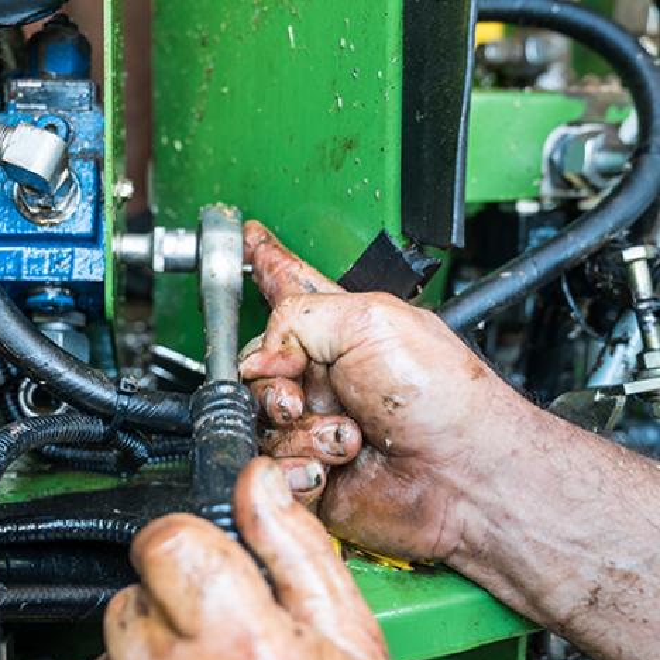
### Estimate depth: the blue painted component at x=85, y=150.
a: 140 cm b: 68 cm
b

